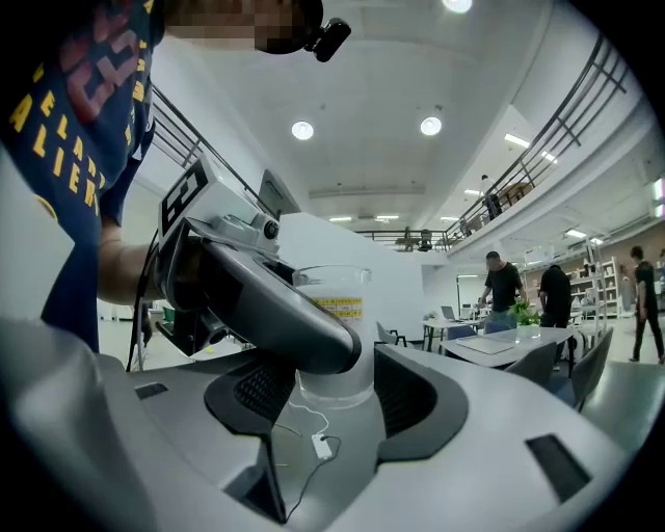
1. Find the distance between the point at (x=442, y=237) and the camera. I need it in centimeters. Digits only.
558.8
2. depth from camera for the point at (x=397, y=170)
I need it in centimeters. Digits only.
570.4
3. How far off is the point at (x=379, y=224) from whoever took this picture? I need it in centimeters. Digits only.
877.2
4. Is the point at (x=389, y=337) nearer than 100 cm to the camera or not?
no
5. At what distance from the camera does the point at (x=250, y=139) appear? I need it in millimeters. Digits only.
3104
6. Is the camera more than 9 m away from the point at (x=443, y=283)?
no
